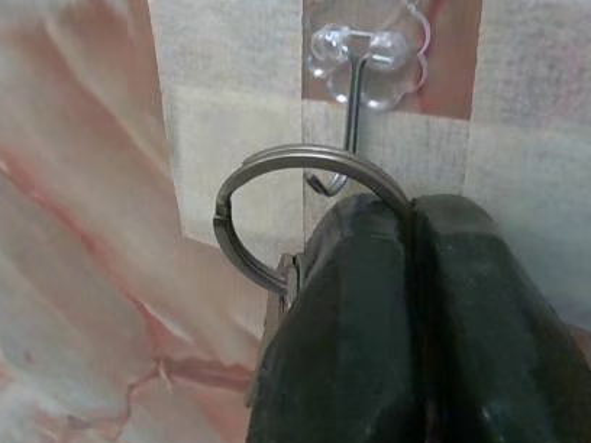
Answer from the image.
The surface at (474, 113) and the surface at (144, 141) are 82 mm apart.
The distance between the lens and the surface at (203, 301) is 174 mm.
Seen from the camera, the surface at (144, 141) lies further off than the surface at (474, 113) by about 43 mm.
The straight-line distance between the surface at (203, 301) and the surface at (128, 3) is 85 mm.
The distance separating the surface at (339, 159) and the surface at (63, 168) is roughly 91 mm.
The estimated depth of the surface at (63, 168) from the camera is 169 mm.
